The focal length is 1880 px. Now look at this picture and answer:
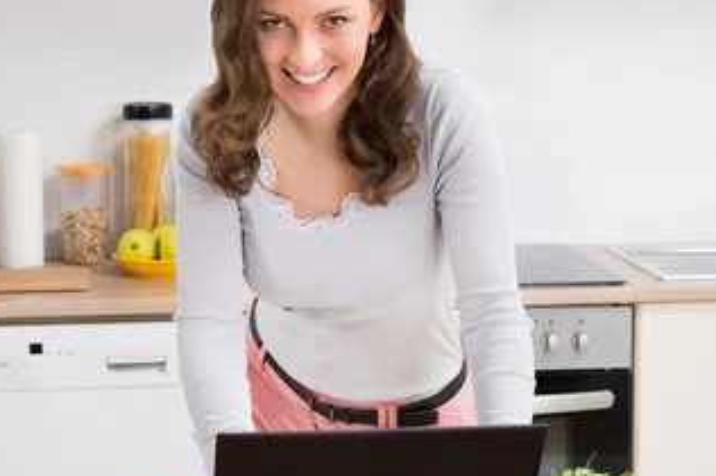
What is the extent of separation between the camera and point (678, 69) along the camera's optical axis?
4.22 m

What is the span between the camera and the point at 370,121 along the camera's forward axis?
2.36m

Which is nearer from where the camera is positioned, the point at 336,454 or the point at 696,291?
the point at 336,454

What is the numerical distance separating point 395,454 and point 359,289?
0.61 m

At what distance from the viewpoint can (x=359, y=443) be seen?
6.07 ft

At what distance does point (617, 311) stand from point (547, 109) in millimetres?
706

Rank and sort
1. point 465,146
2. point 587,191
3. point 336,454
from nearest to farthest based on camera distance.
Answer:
point 336,454 → point 465,146 → point 587,191

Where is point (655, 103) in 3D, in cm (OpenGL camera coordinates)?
(66, 30, -422)

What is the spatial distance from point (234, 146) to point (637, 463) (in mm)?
1649

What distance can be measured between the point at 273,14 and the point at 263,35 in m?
0.03

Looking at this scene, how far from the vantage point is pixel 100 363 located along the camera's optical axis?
3.59 m

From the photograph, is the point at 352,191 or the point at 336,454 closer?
the point at 336,454

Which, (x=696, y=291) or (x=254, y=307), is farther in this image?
(x=696, y=291)

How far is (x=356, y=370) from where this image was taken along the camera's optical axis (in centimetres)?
255

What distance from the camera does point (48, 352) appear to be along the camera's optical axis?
357 centimetres

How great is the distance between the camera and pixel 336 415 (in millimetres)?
2538

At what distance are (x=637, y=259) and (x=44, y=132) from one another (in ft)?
4.28

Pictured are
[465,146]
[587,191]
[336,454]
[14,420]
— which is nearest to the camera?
[336,454]

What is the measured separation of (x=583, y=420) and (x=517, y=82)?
0.86 m

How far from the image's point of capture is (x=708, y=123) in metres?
4.24

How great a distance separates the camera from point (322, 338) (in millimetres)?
2549

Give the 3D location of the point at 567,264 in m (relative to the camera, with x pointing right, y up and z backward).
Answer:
(0.43, -0.05, -3.89)

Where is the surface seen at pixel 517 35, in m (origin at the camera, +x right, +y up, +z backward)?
(0.35, 0.45, -4.17)
